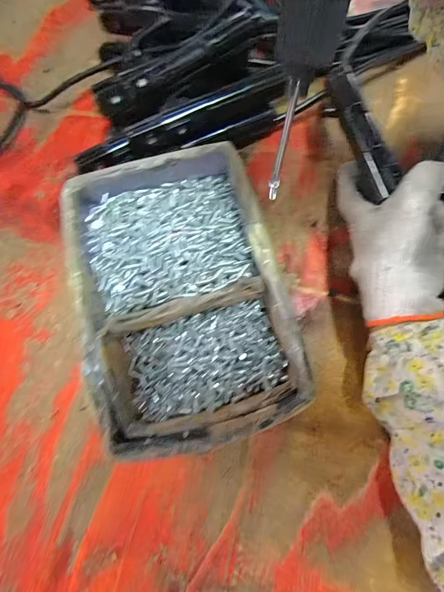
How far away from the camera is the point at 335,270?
1.012 feet

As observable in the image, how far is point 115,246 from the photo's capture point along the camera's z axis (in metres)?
0.276

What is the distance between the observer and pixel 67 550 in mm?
245

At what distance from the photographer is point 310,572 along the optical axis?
0.764 feet

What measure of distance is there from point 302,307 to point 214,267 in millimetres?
100

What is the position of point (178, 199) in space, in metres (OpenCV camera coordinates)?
(-0.044, -0.099, 0.295)

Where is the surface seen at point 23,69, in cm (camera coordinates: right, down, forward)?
(-27.1, -30.9, 39.2)

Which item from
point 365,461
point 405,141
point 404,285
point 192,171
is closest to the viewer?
point 404,285

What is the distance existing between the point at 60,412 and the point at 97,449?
0.168ft

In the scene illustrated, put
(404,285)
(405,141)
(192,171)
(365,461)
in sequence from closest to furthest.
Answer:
(404,285) → (365,461) → (192,171) → (405,141)

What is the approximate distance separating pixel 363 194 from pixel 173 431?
27.7cm

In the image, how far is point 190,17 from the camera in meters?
0.348

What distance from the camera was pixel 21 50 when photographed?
1.302ft

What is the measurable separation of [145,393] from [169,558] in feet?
0.438

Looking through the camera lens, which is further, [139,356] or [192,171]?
[192,171]

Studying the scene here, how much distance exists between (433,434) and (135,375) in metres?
0.239

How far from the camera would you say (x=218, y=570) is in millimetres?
235

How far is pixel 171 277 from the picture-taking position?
0.278 m

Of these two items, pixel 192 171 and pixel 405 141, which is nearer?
pixel 192 171

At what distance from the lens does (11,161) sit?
13.94 inches

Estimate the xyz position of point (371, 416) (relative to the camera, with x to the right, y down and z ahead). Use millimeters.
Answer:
(138, 112, 266)

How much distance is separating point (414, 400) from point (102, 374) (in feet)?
0.789

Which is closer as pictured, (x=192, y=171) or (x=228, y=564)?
(x=228, y=564)
